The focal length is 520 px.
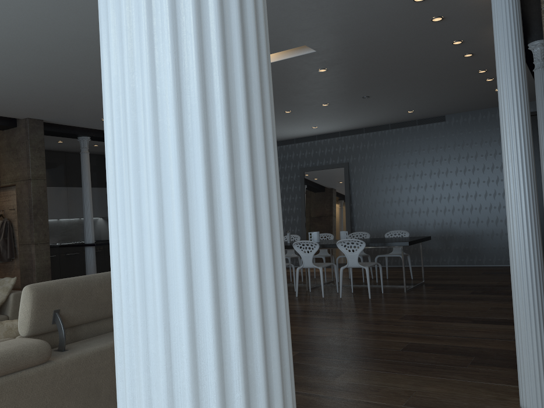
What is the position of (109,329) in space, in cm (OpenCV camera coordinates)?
(-96, 74, 303)

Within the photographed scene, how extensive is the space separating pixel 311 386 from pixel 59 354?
1.78 m

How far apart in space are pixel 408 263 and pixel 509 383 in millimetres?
7356

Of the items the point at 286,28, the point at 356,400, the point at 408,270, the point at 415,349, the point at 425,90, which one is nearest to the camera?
the point at 356,400

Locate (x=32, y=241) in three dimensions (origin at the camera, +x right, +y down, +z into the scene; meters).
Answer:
(-3.71, 0.58, 8.00)

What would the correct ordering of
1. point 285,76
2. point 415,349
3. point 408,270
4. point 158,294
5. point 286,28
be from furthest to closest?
point 408,270
point 285,76
point 286,28
point 415,349
point 158,294

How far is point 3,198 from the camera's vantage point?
8570mm

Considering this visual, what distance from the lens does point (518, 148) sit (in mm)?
2976

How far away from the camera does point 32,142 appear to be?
26.5 ft

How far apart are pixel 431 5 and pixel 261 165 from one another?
472 centimetres

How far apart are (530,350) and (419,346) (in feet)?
5.24

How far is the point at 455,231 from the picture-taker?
10.2 metres

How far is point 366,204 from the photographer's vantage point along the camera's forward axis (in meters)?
11.1

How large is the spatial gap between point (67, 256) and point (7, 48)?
692 centimetres

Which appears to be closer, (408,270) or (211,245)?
(211,245)

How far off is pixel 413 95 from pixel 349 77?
1.80m

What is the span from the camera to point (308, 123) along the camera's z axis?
10196 mm

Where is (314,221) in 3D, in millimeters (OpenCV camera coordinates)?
(952, 394, 11666)

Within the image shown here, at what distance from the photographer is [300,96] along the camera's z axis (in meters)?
7.81

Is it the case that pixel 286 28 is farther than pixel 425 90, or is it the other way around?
pixel 425 90

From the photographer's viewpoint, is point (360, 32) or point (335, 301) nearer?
point (360, 32)

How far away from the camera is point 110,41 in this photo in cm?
47

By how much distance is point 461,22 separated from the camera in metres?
5.10
